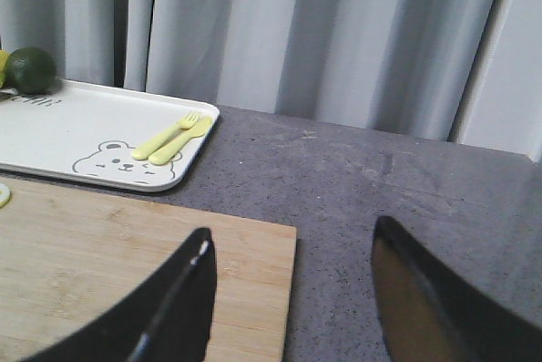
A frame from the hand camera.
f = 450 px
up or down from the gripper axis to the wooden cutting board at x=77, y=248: down
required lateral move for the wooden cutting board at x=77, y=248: left
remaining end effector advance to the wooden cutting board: 22 cm
